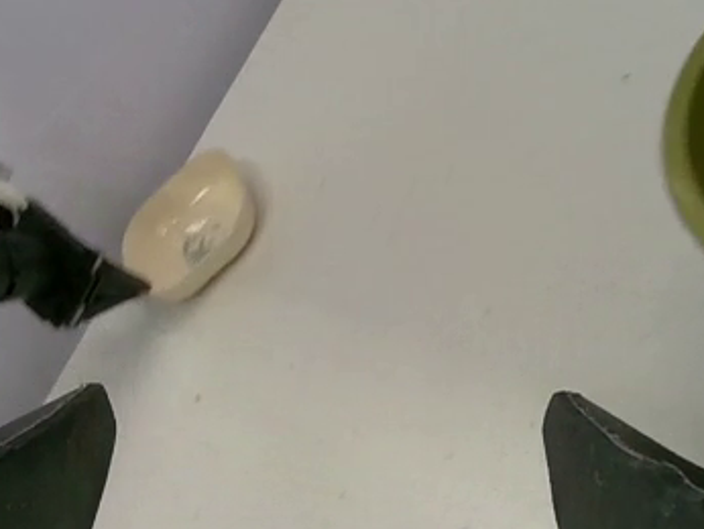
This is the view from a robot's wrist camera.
How far back from the lens is pixel x=281, y=452, in mm? Return JSON. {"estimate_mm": 562}
Camera-to-pixel x=501, y=320 range, in mm? Return JSON. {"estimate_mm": 492}
Let me know the depth of pixel x=80, y=464. Measure in mm. Return JSON. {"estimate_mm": 130}
Depth check: which is nearer the camera, pixel x=33, y=330 or pixel x=308, y=259? Return JSON. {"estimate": "pixel x=308, y=259"}
Range to pixel x=306, y=72, in mm? Return JSON. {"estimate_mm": 817}
Camera distance of pixel x=169, y=3, in mm? Return JSON. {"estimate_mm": 893}
